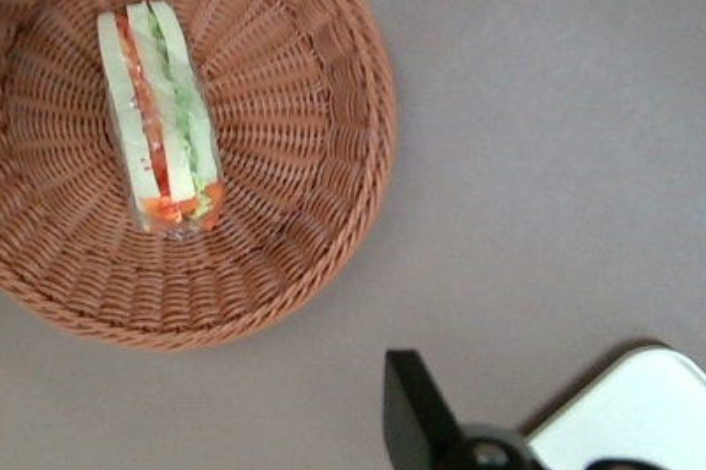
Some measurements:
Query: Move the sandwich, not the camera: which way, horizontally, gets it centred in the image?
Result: Right
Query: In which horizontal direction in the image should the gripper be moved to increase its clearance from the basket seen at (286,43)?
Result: Left
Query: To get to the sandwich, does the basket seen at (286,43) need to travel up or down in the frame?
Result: Down
